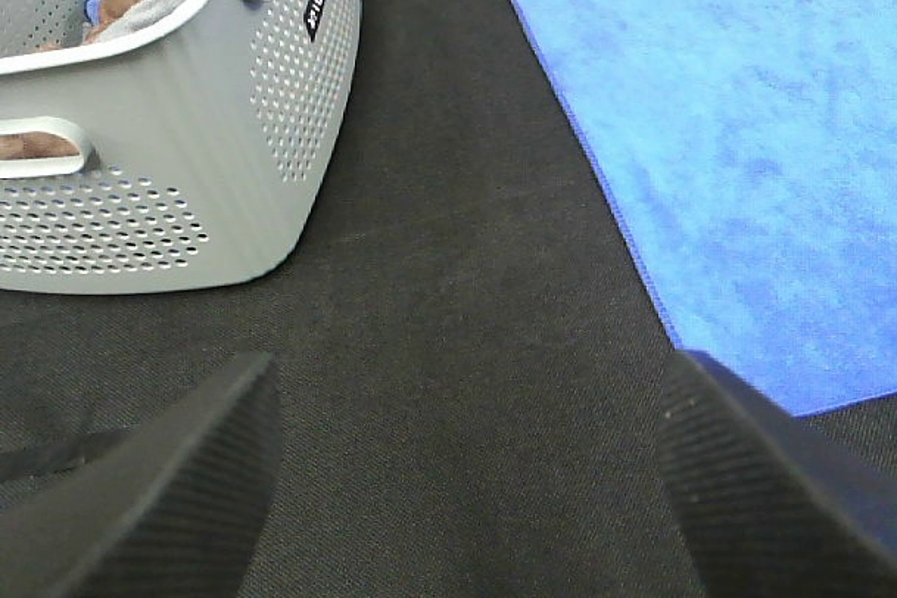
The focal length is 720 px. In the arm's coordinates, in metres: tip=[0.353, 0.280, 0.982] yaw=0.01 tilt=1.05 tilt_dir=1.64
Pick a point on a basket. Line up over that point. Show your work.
Basket: at (201, 118)
Where the gripper would land: below the picture
Error right in the picture ≈ -0.140 m
Error up in the picture ≈ 0.208 m
Picture right, in the arm's axes = (cos(yaw), sin(yaw)) = (cos(0.01), sin(0.01)) = (1.000, 0.010)
Picture up, in the arm's axes = (-sin(yaw), cos(yaw)) = (-0.010, 1.000)
Move = error right × picture right + error up × picture up = -0.140 × (1.000, 0.010) + 0.208 × (-0.010, 1.000) = (-0.142, 0.207) m
Goal = tip + move = (0.353, 0.280) + (-0.142, 0.207) = (0.211, 0.487) m
Length of the move = √((-0.142)² + 0.207²) = 0.251 m
Lined up to begin with (within 0.02 m)? 0.251 ≥ 0.02, so no
